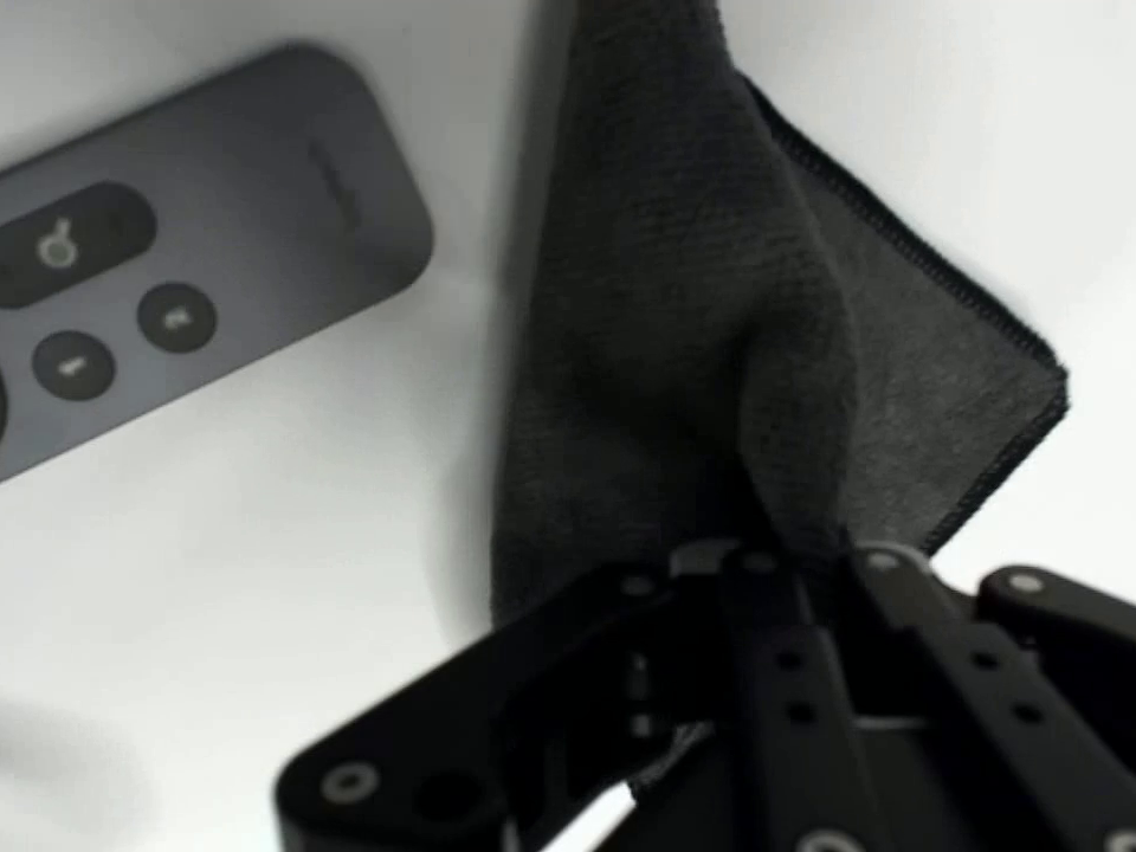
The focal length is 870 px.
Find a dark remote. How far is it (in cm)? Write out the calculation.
Location: (200, 237)
Opposite edges: (30, 159), (150, 410)
Size in pixels = sqrt((150 - 30)^2 + (410 - 159)^2) = 278 px
Real size: about 4.8 cm
Distance from the camera = focal length * real size / size in pixels = 870 * 4.8 / 278 = 15.0 cm
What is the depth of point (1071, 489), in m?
0.267
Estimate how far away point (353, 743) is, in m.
0.090
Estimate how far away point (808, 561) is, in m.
0.135
